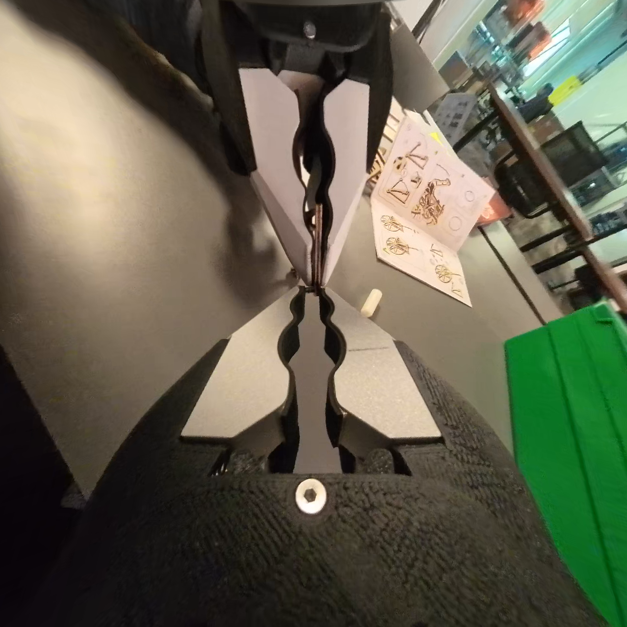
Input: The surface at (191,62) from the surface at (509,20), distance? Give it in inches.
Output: 251.5 inches
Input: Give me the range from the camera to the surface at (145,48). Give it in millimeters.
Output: 189 millimeters
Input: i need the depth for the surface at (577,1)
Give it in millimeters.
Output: 4189 millimeters
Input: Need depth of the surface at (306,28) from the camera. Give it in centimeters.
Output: 11.6 centimeters
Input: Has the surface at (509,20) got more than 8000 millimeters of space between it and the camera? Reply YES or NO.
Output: NO
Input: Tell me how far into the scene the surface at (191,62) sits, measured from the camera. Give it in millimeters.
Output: 168 millimeters
